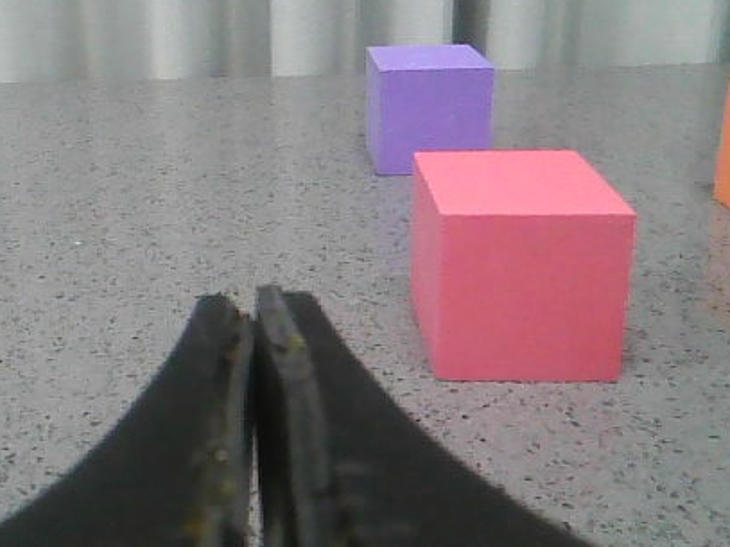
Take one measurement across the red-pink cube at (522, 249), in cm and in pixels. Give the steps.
Physical span: about 8.1 cm
Edge pixels: (522, 151), (522, 379)
Apparent span = 379 - 151 = 228 px
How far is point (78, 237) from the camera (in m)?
0.415
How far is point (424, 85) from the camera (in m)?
0.467
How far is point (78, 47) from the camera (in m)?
0.728
